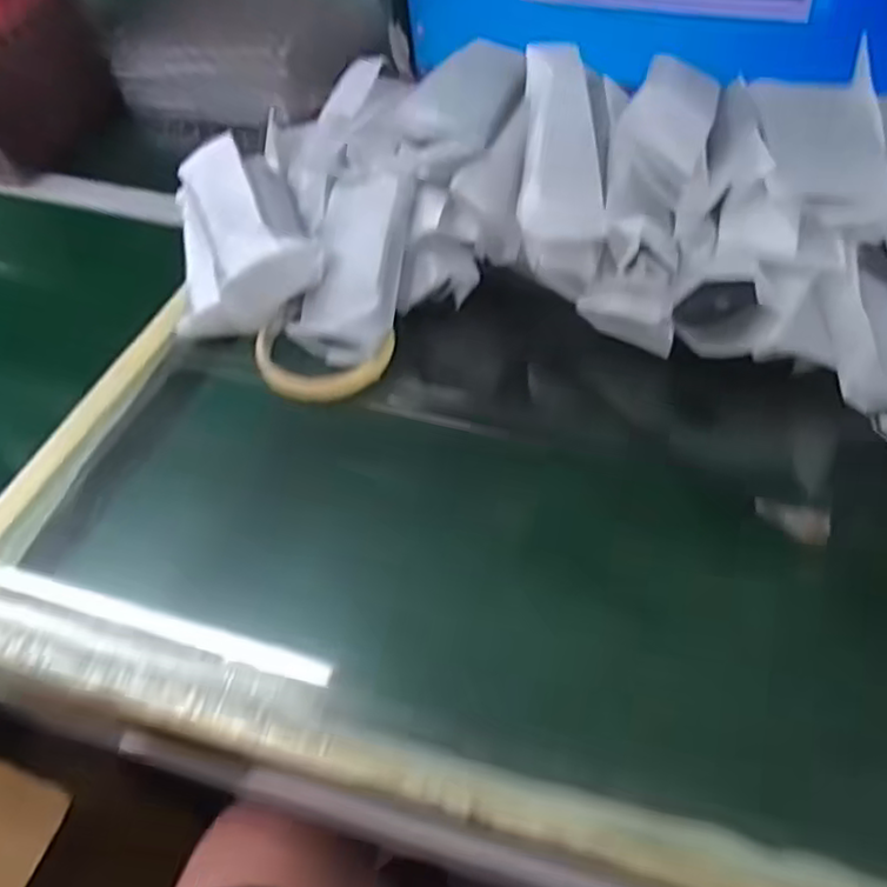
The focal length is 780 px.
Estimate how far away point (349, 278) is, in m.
0.497
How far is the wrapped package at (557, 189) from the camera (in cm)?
48.7
